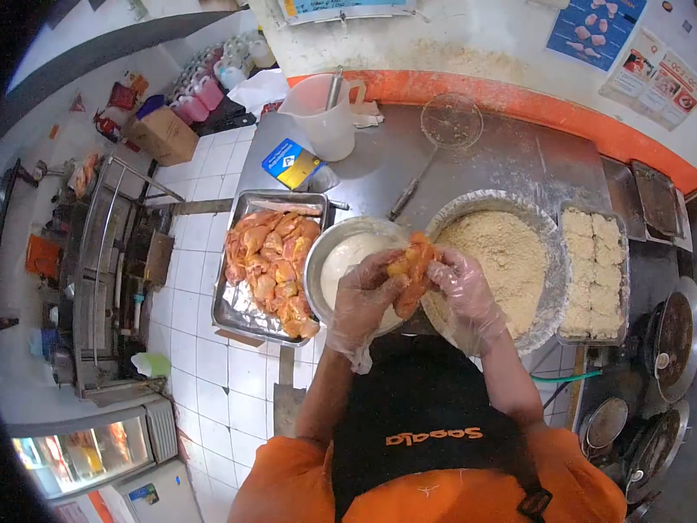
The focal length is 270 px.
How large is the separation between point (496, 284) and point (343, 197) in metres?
0.427

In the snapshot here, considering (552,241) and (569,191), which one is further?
(569,191)

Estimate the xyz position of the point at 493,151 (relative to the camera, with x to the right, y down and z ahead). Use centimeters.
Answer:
(40.0, -31.6, 62.9)

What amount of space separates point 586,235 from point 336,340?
2.254ft

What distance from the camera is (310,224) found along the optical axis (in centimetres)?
63.8

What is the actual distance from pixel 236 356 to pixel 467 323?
62.86 inches

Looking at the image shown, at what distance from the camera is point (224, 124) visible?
1.869 meters

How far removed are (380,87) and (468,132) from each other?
0.932 feet

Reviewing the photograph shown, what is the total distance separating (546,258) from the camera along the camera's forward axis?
48.7cm

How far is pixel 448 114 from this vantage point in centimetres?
64.1

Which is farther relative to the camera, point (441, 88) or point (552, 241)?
point (441, 88)

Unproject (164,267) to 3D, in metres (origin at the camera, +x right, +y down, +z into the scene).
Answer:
(-1.498, 0.044, 1.793)

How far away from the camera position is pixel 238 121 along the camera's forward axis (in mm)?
1830

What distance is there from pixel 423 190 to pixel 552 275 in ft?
1.260

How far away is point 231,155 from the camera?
1.828m

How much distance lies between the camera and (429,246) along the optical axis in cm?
32.6

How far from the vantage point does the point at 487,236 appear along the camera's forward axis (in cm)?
53.1

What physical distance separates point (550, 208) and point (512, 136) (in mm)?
246

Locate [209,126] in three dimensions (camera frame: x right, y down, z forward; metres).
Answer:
(-1.265, -1.169, 1.904)

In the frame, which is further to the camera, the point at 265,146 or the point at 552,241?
the point at 265,146

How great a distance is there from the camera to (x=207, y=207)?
181.2cm
